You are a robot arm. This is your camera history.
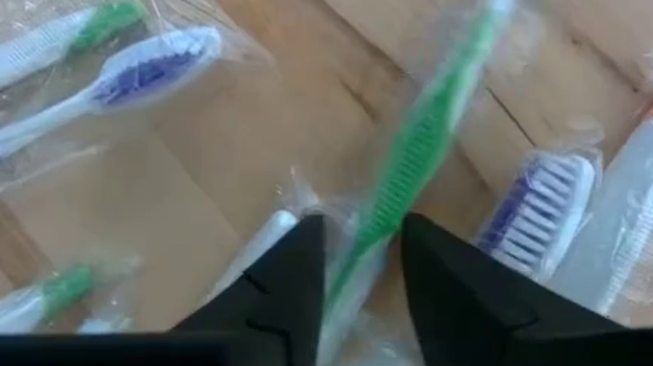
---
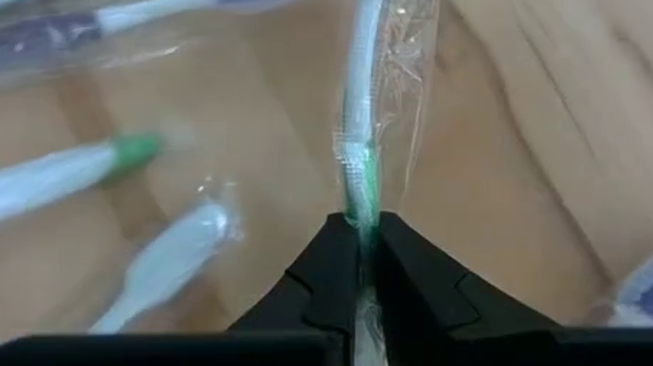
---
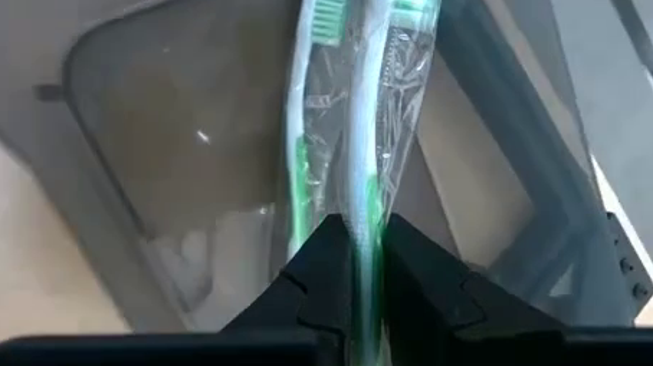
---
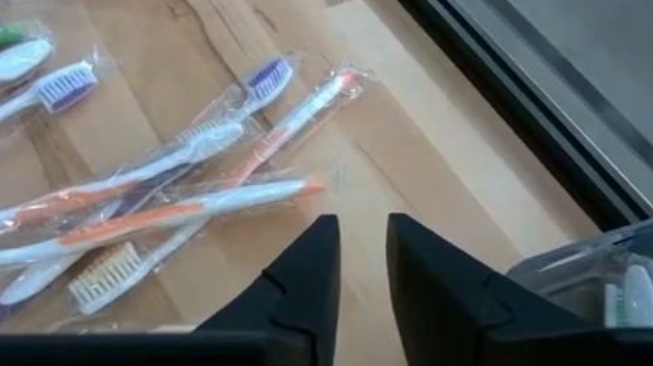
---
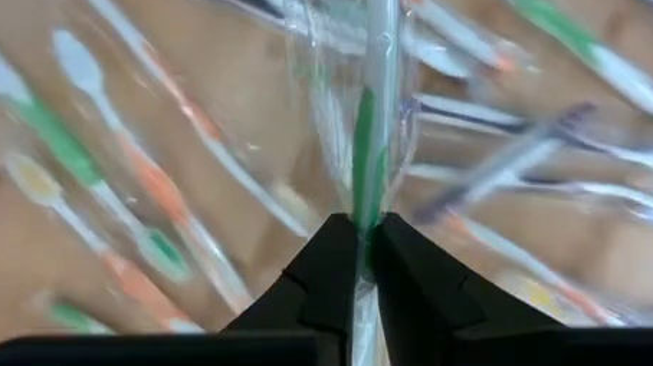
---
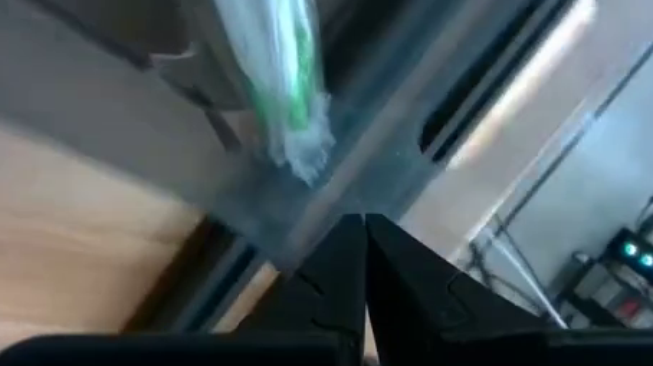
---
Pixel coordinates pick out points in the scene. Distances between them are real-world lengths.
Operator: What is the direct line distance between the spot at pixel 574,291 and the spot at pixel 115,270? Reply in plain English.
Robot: Looks like 359.7 cm.
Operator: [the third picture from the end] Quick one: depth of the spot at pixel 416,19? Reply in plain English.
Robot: It's about 31.0 cm away.
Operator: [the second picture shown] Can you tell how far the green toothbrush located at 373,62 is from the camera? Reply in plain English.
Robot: 12.0 cm.
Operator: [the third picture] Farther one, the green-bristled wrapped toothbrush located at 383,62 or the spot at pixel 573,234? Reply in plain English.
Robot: That's the spot at pixel 573,234.
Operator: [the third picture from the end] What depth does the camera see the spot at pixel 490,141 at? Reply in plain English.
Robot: 27.6 cm, roughly.
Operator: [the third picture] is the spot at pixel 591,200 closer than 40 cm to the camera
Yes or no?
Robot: Yes
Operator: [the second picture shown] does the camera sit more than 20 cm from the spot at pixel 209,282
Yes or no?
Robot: No
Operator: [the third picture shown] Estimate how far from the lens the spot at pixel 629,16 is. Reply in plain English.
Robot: 141.6 cm from the camera.
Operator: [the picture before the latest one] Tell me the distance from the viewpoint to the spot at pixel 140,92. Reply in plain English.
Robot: Approximately 23.1 cm.
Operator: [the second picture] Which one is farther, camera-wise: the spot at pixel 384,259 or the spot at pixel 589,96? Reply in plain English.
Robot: The spot at pixel 589,96 is further.
